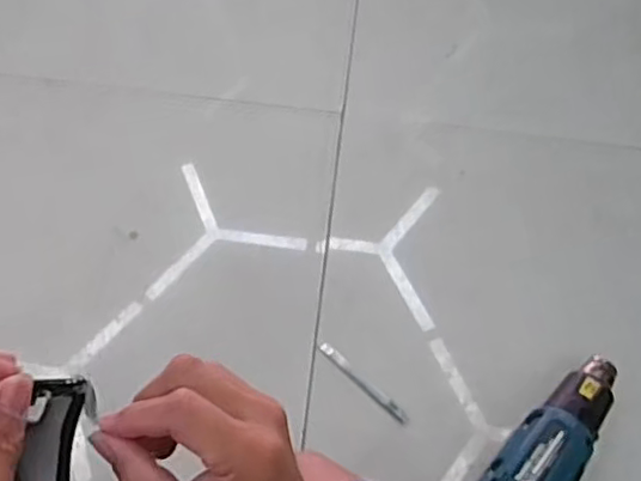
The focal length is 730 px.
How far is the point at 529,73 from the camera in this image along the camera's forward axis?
1.133 m

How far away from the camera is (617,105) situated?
108.8 centimetres

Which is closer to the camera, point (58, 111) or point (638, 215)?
point (638, 215)

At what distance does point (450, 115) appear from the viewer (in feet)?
3.565

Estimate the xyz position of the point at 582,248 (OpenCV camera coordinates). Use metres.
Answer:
(0.325, 0.010, 0.910)

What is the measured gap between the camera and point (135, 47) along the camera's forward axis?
116.9cm

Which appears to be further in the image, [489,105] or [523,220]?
[489,105]

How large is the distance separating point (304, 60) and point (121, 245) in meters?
0.431

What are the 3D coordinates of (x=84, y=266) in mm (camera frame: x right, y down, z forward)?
(-296, 32, 908)

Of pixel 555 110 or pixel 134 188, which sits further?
pixel 555 110

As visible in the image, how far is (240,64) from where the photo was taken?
1160mm

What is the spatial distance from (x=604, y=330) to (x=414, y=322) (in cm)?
22.8

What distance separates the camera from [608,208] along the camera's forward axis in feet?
2.993

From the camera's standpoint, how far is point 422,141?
1.037m

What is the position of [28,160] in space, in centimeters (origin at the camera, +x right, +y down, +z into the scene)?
(-40.3, -11.0, 99.5)

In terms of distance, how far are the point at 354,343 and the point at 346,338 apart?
1.2cm

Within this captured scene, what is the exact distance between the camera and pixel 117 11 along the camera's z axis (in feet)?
3.925

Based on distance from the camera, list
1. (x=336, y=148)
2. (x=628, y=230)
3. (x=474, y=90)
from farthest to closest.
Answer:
(x=474, y=90) > (x=336, y=148) > (x=628, y=230)

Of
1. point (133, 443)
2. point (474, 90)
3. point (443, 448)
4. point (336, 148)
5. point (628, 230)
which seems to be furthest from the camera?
point (474, 90)

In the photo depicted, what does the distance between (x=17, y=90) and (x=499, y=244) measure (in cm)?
72.7

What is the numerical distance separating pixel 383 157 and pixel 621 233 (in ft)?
1.125

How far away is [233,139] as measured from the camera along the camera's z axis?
99.8 cm

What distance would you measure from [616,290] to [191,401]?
2.324 feet
